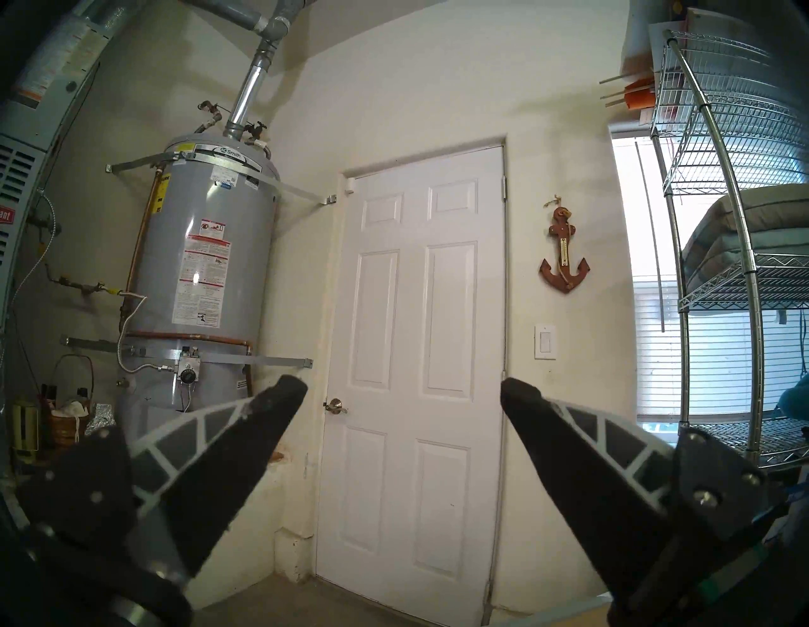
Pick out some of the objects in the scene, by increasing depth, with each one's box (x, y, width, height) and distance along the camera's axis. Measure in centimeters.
1. orange plastic object: [624, 77, 31, 33], 86.7 cm
2. brown anchor decoration: [539, 194, 51, 99], 102.4 cm
3. white light switch: [535, 325, 22, 35], 103.8 cm
4. white door: [316, 147, 189, 480], 120.0 cm
5. gray water heater: [116, 134, 163, 307], 122.4 cm

